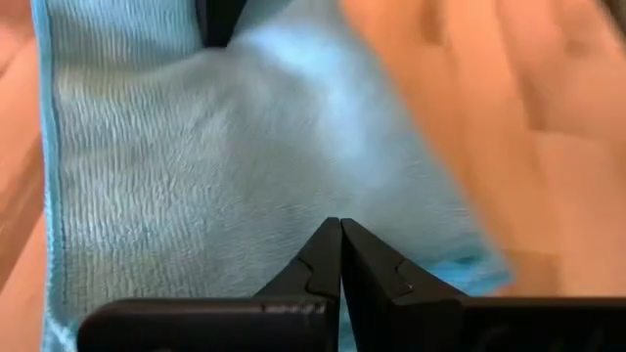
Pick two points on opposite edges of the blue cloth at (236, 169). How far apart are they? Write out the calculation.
Actual span ≈ 15.6 cm
Edge pixels: (46, 175), (438, 164)
Span in pixels = sqrt((438 - 46)^2 + (175 - 164)^2) = 392 px
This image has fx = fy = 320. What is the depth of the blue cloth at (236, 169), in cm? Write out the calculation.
Depth = focal length * actual span / span in pixels = 320 * 15.6 / 392 = 12.7 cm
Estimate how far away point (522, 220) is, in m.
0.144
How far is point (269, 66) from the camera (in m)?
0.157
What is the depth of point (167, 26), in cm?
15.5
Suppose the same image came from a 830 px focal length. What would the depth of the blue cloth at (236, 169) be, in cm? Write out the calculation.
Depth = focal length * actual span / span in pixels = 830 * 15.6 / 392 = 33.0 cm
